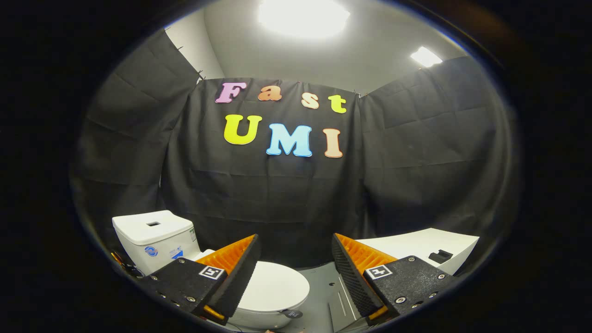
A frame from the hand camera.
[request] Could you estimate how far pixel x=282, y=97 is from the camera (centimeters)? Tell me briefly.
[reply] I'd say 134.8 cm.
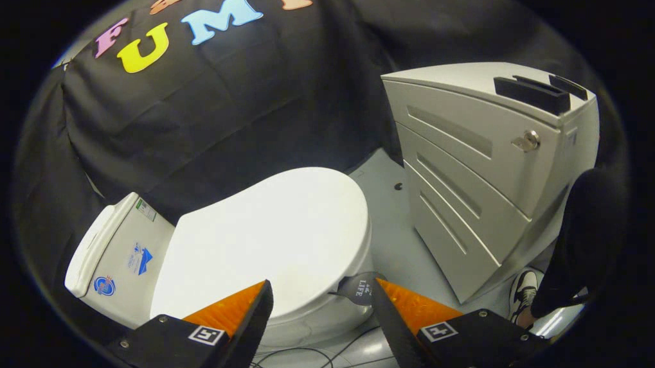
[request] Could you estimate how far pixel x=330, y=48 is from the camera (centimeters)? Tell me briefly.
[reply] I'd say 85.3 cm.
